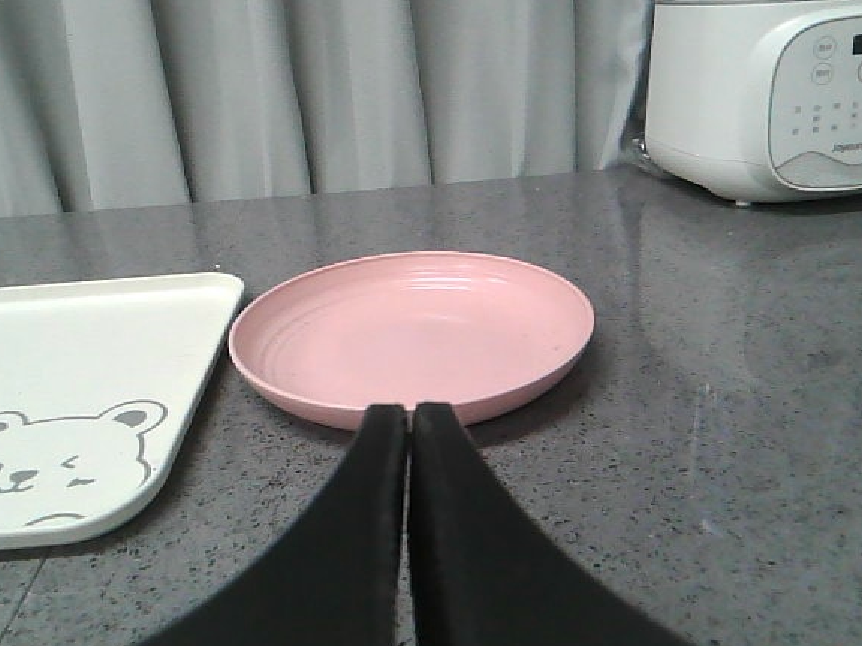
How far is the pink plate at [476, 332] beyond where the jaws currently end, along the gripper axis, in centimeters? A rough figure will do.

29 cm

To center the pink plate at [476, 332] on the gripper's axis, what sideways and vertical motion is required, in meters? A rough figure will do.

Right by 0.04 m, down by 0.12 m

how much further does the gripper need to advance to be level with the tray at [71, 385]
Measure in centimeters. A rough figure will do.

26 cm

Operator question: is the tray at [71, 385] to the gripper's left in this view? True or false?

True

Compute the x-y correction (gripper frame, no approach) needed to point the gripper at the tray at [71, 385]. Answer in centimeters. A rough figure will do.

Left by 19 cm, down by 13 cm

